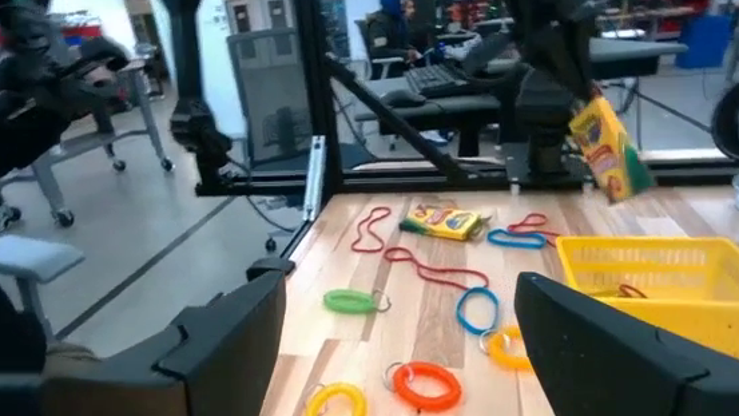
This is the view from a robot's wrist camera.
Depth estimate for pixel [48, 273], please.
801 millimetres
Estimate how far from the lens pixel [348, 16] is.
4363 millimetres
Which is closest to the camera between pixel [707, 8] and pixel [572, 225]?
Pixel [572, 225]
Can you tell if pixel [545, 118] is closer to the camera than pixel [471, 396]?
No
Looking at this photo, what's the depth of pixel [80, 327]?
1918 millimetres
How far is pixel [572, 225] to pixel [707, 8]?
6085 millimetres
